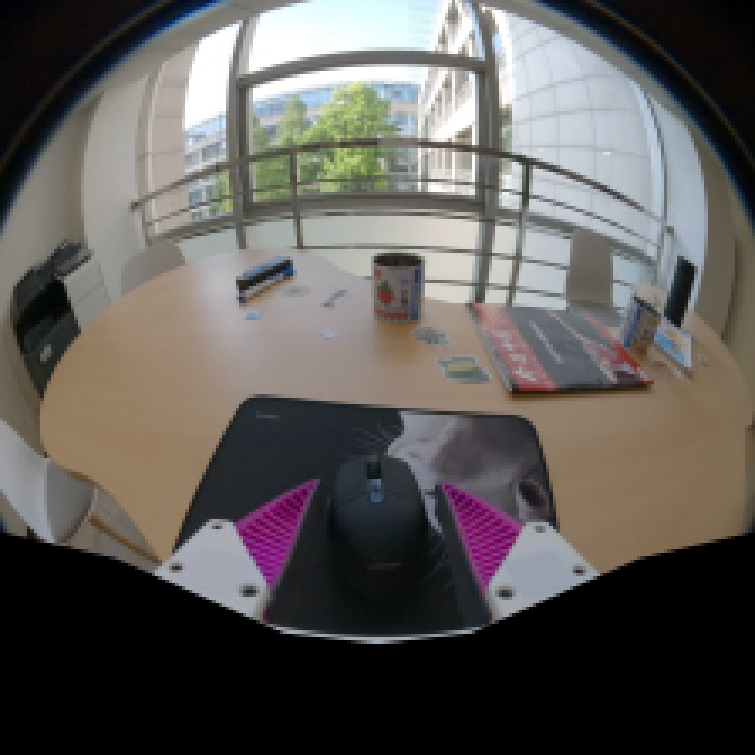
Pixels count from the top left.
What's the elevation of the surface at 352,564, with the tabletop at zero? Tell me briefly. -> Measured up from the tabletop, the surface at 352,564 is at 3 cm.
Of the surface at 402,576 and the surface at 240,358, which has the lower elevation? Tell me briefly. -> The one that's lower is the surface at 240,358.
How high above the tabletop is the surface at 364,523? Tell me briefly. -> The surface at 364,523 is 4 cm above the tabletop.
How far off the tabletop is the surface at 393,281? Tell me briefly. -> The surface at 393,281 is 6 cm above the tabletop.
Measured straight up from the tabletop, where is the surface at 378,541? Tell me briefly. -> Measured up from the tabletop, the surface at 378,541 is at 4 cm.
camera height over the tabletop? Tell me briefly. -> The lens's height over the tabletop is 21 cm.
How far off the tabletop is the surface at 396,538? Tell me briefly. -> Measured up from the tabletop, the surface at 396,538 is at 4 cm.
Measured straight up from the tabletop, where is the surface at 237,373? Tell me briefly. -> The surface at 237,373 is 0 cm above the tabletop.
